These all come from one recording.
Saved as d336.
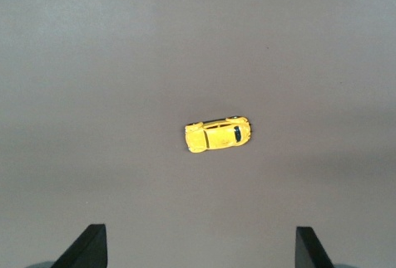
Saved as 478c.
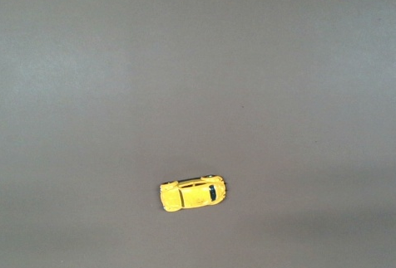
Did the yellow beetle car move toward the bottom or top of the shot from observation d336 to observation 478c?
bottom

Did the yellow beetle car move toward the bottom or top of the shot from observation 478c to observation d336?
top

